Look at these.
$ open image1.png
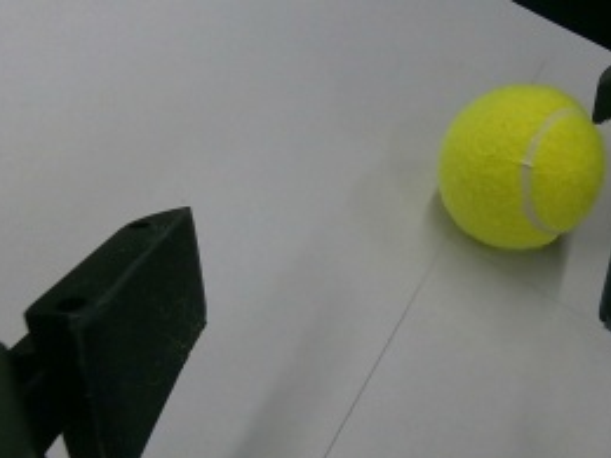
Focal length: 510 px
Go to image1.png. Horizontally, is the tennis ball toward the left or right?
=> Right.
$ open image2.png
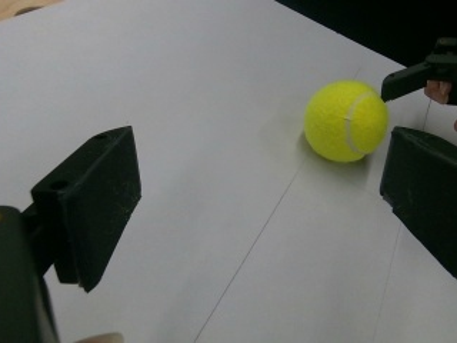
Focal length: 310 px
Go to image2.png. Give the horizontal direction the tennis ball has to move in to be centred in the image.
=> Left.
